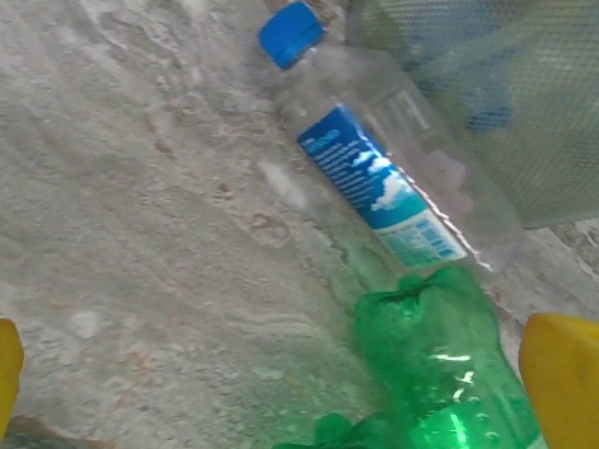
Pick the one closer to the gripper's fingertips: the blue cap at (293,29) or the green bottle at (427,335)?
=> green bottle
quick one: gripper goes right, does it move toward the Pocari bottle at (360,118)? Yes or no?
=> yes
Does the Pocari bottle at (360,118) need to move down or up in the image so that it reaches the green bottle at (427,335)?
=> down
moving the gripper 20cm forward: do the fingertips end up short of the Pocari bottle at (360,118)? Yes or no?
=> no
